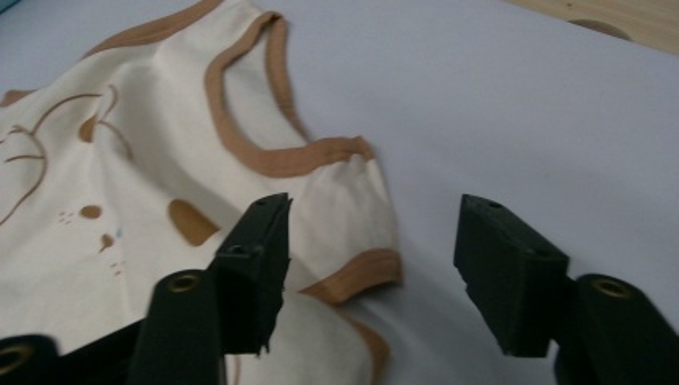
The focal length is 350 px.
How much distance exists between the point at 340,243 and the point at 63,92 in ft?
0.673

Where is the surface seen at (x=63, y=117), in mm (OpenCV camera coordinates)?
(-165, -44, 206)

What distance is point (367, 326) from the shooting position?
130mm

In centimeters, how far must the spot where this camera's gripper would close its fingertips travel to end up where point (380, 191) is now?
4.4

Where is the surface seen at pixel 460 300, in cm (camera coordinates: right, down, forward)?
(4.6, 4.1, 13.0)

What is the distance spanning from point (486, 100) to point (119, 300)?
190mm

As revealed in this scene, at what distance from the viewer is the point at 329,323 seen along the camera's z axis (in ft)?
0.337

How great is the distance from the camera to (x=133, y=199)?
150mm

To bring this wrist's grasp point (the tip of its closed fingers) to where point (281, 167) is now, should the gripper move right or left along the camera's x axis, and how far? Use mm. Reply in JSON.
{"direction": "left", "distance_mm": 37}

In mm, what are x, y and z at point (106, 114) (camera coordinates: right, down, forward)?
(-128, -43, 191)

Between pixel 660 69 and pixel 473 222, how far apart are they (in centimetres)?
14.9

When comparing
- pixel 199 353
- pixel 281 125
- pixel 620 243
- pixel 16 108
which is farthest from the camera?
pixel 16 108

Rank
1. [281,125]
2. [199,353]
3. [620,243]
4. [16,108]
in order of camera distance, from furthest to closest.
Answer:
[16,108], [281,125], [620,243], [199,353]

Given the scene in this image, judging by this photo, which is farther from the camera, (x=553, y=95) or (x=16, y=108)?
(x=16, y=108)

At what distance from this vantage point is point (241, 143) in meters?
0.177

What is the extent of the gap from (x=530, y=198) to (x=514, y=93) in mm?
55

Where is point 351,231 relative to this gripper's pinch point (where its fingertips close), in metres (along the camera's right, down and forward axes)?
(-0.003, 0.010, 0.036)

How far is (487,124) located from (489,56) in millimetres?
43

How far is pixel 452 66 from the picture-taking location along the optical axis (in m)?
0.180

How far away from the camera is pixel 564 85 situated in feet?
0.540

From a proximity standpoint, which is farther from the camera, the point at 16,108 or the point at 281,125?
the point at 16,108

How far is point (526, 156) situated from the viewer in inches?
5.97

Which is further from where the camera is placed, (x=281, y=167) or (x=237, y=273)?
(x=281, y=167)

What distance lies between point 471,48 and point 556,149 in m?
0.070

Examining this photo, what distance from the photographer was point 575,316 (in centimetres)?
6.3

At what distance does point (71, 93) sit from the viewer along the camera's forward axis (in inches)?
8.46

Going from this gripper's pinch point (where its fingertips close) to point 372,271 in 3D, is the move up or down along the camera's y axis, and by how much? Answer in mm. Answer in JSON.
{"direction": "down", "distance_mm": 25}
